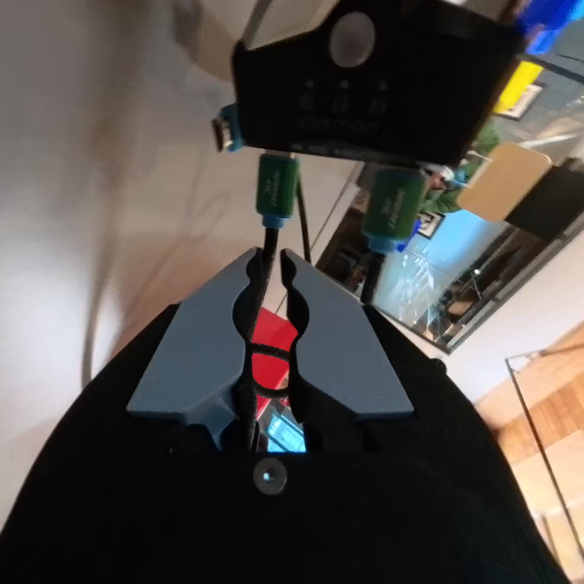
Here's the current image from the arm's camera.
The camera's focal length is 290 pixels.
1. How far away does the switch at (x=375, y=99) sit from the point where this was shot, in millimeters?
98 mm.
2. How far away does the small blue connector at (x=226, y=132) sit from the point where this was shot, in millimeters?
124 mm.
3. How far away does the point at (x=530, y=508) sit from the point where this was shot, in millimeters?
3068 mm.
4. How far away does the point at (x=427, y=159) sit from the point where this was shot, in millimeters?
103 mm.
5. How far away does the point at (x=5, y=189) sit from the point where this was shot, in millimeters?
86 mm.
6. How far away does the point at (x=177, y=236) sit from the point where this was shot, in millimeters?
182 mm.
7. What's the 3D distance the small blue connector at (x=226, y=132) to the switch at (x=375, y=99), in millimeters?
64 mm.
